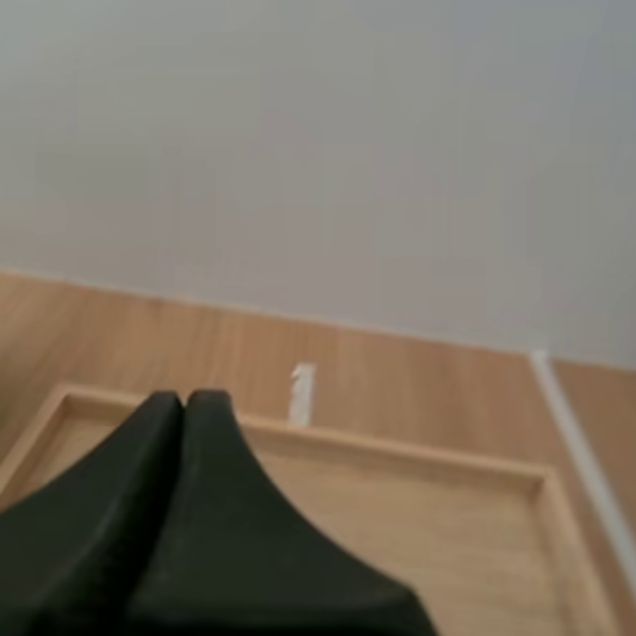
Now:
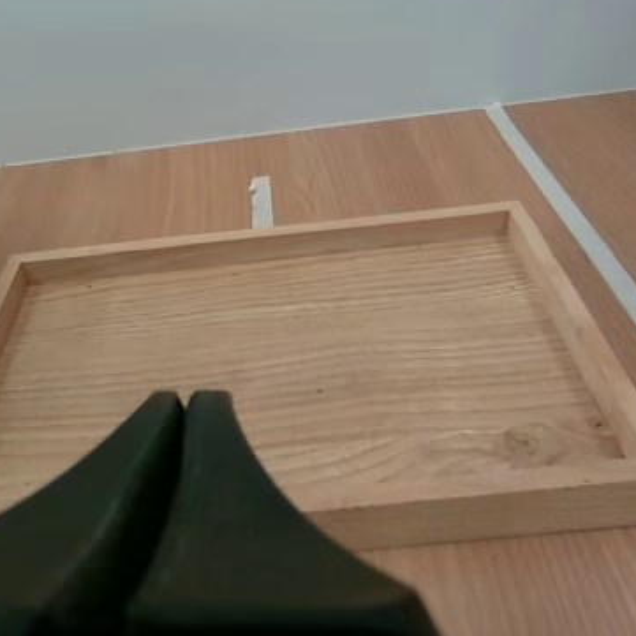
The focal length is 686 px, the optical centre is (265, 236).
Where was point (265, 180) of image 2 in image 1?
[308, 370]
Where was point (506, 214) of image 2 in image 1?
[540, 479]
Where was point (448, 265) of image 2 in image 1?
[474, 517]
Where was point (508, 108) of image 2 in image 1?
[552, 360]
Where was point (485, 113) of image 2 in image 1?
[528, 360]
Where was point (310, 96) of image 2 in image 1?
[370, 299]
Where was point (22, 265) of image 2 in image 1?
[67, 396]
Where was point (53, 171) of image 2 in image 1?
[111, 301]
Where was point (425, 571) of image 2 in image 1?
out of view
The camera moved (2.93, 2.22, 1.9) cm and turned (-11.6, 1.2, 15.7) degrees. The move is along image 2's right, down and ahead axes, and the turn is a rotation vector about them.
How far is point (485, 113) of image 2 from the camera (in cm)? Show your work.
Same point in image 1: (528, 360)
Lens distortion: small
With the camera's turn undone = (528, 360) rotated by (11.6, -1.2, -15.7) degrees = (515, 149)
Disparity in y = 149 - 113 = 36 px
Pixels from centre = 149 - 236 = -87 px
Depth = (focal length * move down - pixels from centre * move ahead) / disparity = (686 * 2.22 - (-87) * 1.9) / 36 = (1522.92 - (-165.3)) / 36 = 1688.22 / 36 = 46.9 cm
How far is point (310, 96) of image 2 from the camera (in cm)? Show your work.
Same point in image 1: (370, 299)
Lens distortion: small
With the camera's turn undone = (370, 299) rotated by (11.6, -1.2, -15.7) degrees = (350, 132)
Disparity in x = 350 - 310 = 40 px
Pixels from centre = 350 - 265 = 85 px
Depth = (focal length * move right - pixels from centre * move ahead) / disparity = (686 * 2.93 - 85 * 1.9) / 40 = (2009.98 - 161.5) / 40 = 1848.48 / 40 = 46.2 cm
